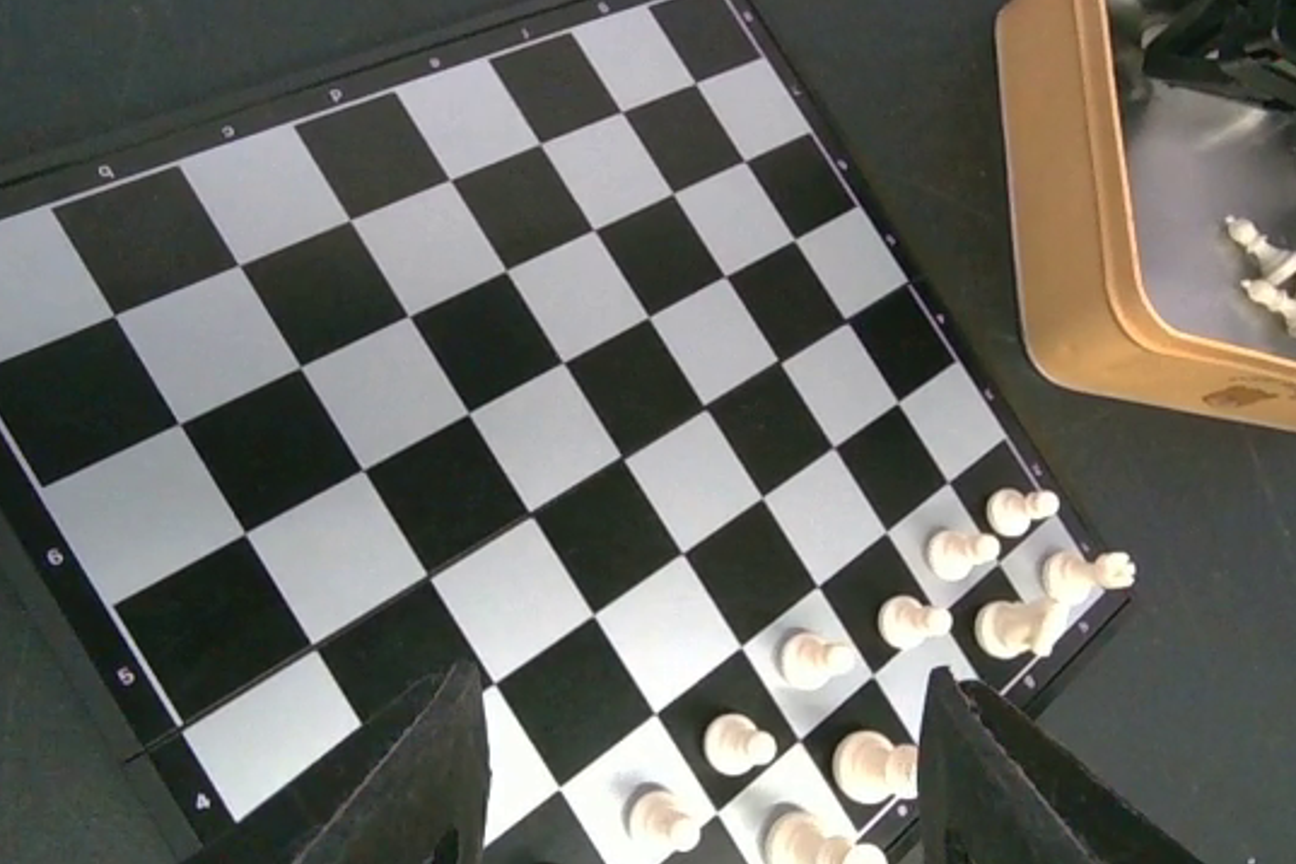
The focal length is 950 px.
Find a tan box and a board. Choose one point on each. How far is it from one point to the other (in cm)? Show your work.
Tan box: at (1135, 310), depth ≈ 32.1 cm
Board: at (517, 346), depth ≈ 26.9 cm
Gap across the image ≈ 20.1 cm
Depth gap = 32.1 - 26.9 = 5.2 cm
Straight-line distance = √(gap across the image² + depth gap²) = √(20.1² + 5.2²) = 20.8 cm
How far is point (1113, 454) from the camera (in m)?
0.369
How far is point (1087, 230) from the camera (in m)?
0.342
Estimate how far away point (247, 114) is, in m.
0.257
